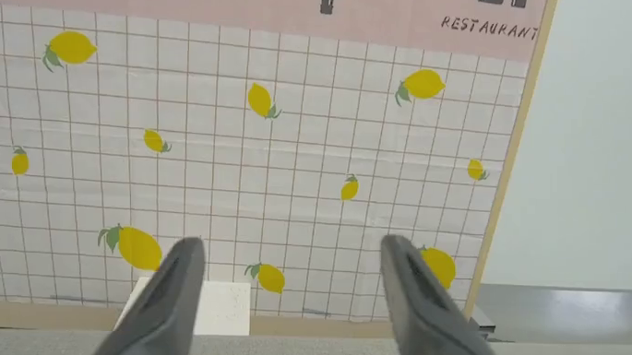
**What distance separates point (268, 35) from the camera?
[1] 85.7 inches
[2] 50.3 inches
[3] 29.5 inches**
[3]

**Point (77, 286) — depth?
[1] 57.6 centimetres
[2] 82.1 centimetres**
[2]

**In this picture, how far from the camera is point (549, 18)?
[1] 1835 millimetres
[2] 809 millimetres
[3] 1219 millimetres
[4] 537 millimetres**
[2]

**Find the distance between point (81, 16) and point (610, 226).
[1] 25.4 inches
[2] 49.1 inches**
[2]

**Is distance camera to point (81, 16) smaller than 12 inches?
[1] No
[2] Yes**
[1]

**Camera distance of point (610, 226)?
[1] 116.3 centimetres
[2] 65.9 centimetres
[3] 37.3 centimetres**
[1]

